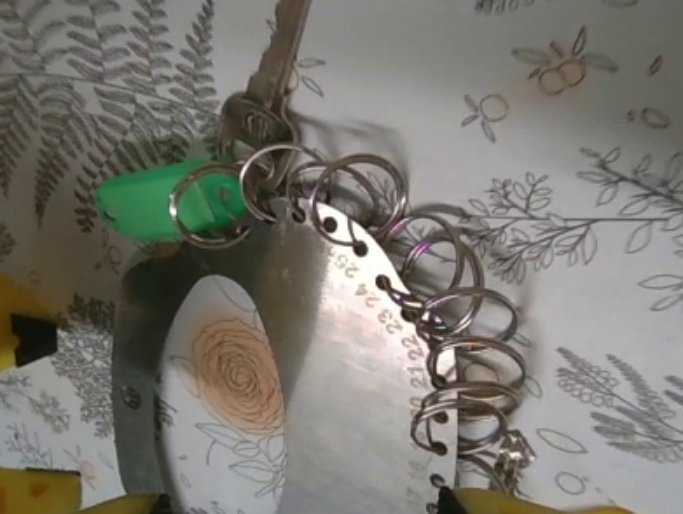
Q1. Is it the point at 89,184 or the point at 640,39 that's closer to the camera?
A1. point at 640,39

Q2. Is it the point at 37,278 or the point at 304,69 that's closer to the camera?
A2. point at 304,69

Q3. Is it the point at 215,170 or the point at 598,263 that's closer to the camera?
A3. point at 598,263

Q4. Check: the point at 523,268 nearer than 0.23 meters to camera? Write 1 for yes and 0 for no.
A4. 1

